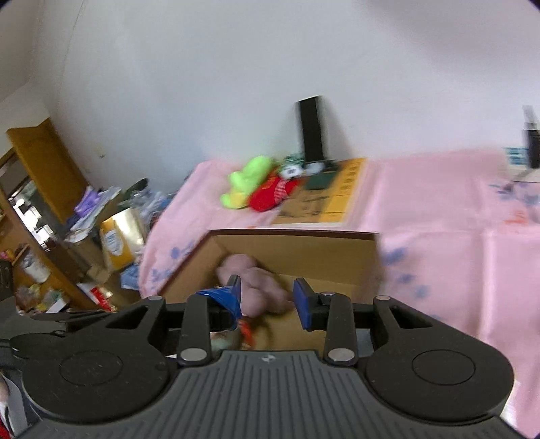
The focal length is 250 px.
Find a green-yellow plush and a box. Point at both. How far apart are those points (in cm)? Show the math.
Green-yellow plush: pixel (246, 180), depth ≈ 65.9 cm
Box: pixel (342, 262), depth ≈ 32.0 cm
Difference in the image plane ≈ 22.6 cm
Depth difference = 65.9 - 32.0 = 33.9 cm
Straight-line distance = √(difference in the image plane² + depth difference²) = √(22.6² + 33.9²) = 40.7 cm
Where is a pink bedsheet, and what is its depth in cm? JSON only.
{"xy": [460, 239], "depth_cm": 30.0}
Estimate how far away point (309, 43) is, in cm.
45.1
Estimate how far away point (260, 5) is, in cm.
41.9
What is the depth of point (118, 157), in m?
1.227
